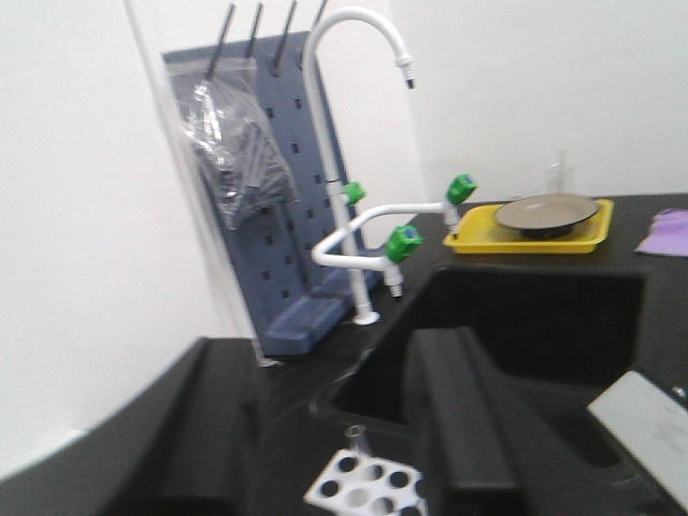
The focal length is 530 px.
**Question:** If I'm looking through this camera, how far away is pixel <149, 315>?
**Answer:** 80.5 cm

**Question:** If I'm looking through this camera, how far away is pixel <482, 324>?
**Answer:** 113.3 cm

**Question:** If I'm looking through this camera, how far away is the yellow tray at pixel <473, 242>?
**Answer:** 119.2 cm

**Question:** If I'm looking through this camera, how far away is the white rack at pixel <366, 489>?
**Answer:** 51.5 cm

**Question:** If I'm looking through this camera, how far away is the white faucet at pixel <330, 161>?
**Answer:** 91.3 cm

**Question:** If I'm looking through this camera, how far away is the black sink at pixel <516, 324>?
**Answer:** 108.3 cm

